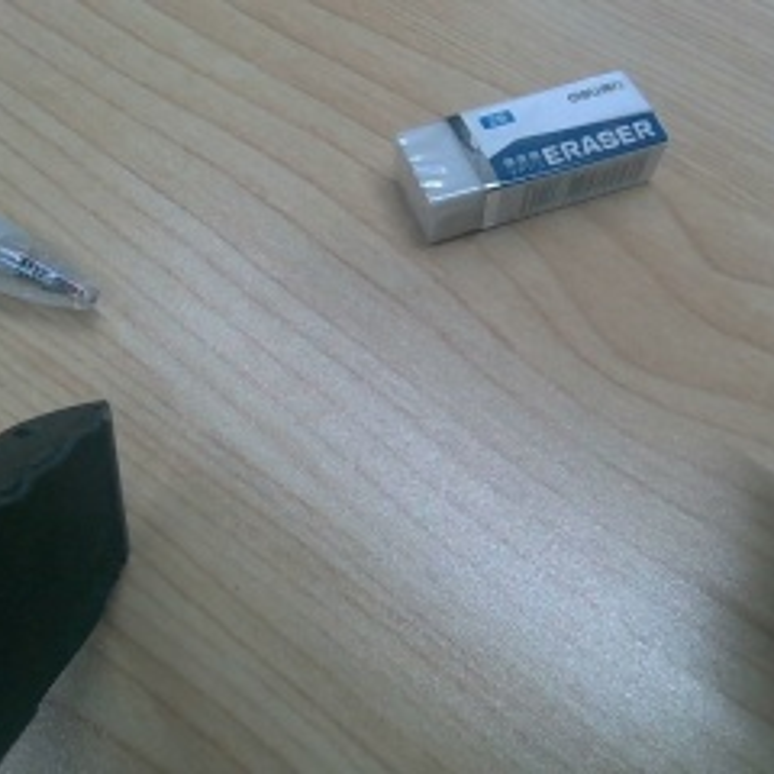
How long is the eraser seen at (530, 153) in actual size?
Maybe 4.4 cm.
Exceeds 5 cm in width: the eraser seen at (530, 153)? Yes or no?
no
what depth is the eraser seen at (530, 153) at
Estimated at 11.5 cm.
